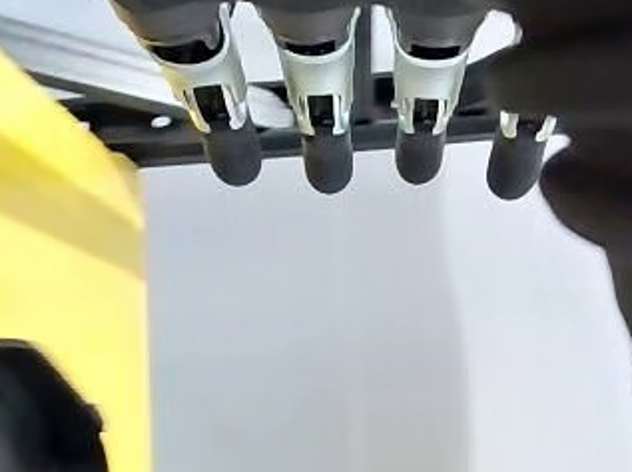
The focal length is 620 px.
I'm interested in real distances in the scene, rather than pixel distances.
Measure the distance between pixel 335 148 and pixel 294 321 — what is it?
37.3 centimetres

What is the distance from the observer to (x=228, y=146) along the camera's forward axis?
0.573 feet

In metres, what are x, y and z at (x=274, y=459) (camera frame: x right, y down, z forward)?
(-0.036, 0.191, 0.516)

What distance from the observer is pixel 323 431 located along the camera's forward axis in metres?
0.52

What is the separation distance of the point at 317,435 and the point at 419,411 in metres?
0.09

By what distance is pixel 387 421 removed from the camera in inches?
20.48

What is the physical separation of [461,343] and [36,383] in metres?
0.39

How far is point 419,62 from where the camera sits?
6.05 inches

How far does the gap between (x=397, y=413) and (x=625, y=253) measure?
485 millimetres

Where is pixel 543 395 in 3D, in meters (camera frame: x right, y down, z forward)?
(0.197, 0.138, 0.518)

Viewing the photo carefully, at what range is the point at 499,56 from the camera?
7.0cm

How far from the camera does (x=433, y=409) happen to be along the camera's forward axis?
0.52m

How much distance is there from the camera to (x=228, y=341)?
1.797 ft

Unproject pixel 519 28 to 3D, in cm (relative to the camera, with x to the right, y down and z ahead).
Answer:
(2.1, -2.1, 6.6)

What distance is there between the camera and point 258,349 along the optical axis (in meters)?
0.54

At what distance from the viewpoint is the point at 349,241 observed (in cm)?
56.9
